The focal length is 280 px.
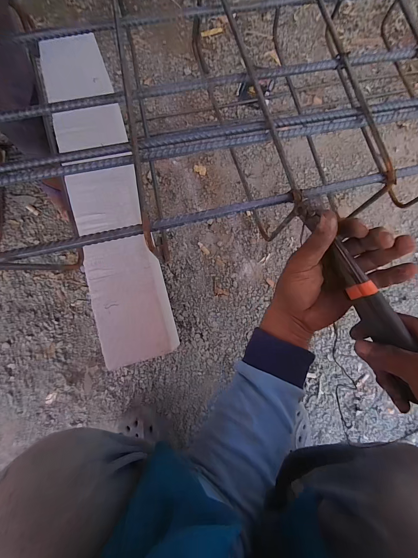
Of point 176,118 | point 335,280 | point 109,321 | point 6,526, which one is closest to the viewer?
point 6,526

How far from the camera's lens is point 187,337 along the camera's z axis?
605 mm

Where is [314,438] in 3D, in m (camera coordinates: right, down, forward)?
(0.223, 0.338, 0.582)

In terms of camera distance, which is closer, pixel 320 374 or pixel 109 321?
pixel 109 321

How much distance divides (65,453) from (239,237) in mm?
523

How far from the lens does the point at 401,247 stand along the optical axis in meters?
0.245

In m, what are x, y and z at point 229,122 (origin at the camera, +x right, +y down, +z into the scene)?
(0.052, -0.397, 0.699)

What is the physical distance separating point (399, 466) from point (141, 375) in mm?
473

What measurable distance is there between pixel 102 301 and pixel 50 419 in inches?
12.89

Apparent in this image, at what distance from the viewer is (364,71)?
75.8 cm

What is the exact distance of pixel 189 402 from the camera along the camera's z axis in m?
0.579

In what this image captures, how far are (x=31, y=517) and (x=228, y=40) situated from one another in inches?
39.94

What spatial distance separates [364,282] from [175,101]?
69.0cm

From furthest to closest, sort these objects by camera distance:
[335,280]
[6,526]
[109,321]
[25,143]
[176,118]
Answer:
[176,118]
[25,143]
[109,321]
[335,280]
[6,526]

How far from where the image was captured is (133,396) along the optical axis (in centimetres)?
57.8

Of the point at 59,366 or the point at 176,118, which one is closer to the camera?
the point at 59,366

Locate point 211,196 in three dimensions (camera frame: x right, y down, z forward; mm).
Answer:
(5, -200, 669)

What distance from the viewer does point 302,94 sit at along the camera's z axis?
0.745 meters

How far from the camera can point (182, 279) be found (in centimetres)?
63.0

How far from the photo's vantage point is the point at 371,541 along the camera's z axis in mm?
196

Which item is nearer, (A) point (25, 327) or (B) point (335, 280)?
(B) point (335, 280)

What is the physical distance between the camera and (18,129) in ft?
1.719

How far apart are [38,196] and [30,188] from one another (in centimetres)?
3.0
